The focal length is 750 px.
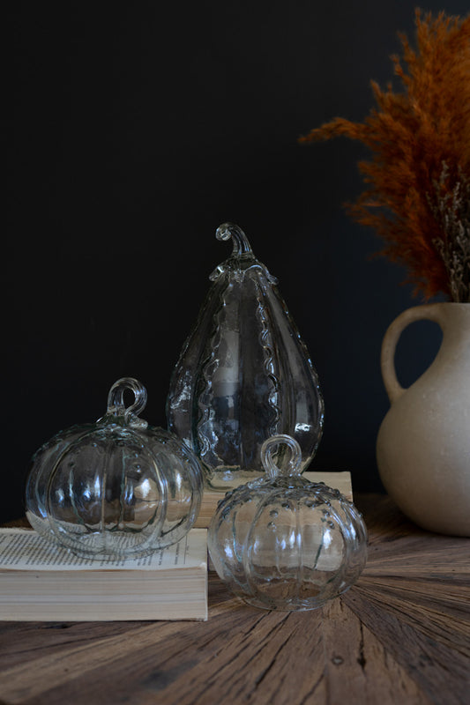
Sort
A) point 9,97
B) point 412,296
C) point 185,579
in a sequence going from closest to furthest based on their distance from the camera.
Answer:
point 185,579, point 412,296, point 9,97

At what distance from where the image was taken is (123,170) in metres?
1.18

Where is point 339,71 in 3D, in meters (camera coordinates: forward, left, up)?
(1.12, -0.16, 0.42)

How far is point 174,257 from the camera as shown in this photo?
1.17 meters

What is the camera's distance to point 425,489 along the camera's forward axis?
0.87 m

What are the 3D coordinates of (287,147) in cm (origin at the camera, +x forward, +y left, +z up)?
(113, -8, 31)

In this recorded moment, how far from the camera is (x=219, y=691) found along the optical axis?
1.61 ft

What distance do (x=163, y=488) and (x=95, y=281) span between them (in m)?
0.62

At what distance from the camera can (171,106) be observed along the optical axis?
1161mm

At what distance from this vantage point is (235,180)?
115 cm

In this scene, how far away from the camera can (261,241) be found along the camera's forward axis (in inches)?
44.8

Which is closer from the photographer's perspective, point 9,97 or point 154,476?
point 154,476

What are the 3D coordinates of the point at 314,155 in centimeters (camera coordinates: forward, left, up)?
(112, -12, 30)

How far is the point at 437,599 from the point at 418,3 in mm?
841

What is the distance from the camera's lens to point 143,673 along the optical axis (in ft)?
1.68

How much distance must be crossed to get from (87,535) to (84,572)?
0.04 m

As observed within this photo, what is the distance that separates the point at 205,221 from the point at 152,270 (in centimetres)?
11

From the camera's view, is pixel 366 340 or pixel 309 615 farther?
pixel 366 340

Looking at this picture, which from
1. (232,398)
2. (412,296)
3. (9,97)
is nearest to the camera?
(232,398)

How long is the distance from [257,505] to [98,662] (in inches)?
7.0

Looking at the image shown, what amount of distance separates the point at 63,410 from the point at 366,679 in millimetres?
810

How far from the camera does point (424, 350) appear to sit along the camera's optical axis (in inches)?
44.0

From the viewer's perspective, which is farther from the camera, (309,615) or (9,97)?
(9,97)
